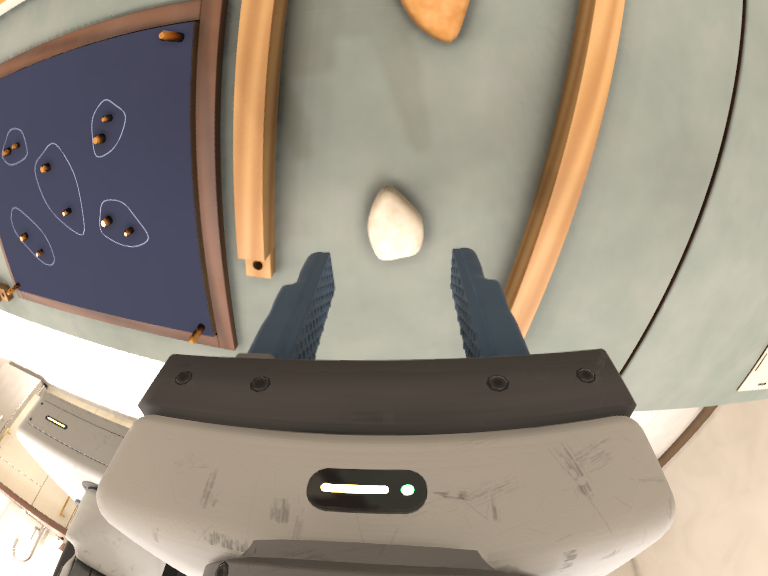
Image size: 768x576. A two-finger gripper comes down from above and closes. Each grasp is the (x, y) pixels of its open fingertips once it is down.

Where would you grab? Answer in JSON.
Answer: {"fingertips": [[351, 225], [440, 215]]}

